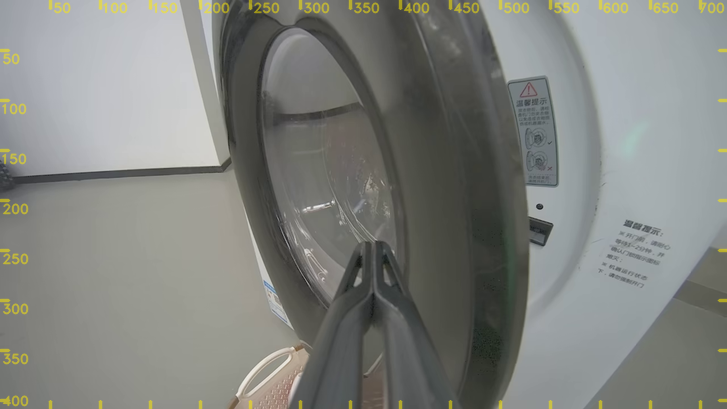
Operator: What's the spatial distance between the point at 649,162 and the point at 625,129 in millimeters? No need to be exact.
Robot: Approximately 26 millimetres
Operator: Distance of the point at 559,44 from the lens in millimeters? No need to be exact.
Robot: Approximately 179 millimetres
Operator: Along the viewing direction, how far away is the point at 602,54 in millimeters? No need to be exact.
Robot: Approximately 168 millimetres
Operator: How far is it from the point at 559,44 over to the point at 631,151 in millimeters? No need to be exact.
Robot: Approximately 86 millimetres
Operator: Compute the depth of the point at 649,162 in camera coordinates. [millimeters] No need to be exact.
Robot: Approximately 172 millimetres
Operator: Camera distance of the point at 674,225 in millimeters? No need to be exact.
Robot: Approximately 163 millimetres
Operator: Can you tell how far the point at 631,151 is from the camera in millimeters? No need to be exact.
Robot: Approximately 177 millimetres
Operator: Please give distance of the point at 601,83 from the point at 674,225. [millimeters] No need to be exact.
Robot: Approximately 101 millimetres
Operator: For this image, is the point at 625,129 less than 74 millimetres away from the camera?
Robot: No
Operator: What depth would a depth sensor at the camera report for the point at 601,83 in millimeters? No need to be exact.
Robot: Approximately 174 millimetres
